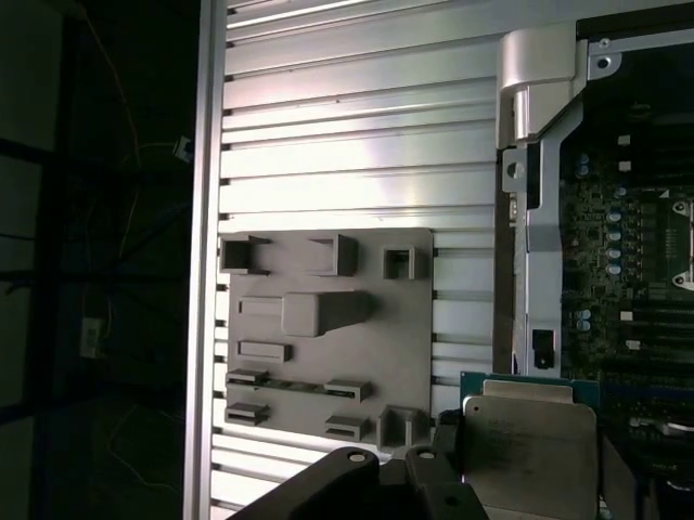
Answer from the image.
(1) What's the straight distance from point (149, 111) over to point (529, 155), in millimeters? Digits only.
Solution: 1556
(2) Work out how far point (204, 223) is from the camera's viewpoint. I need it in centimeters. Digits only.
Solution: 43.3
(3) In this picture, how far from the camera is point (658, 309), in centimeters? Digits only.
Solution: 29.3
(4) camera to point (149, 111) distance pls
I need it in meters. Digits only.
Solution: 1.477
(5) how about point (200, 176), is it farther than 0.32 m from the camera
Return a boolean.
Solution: true
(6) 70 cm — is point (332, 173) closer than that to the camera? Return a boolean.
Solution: true
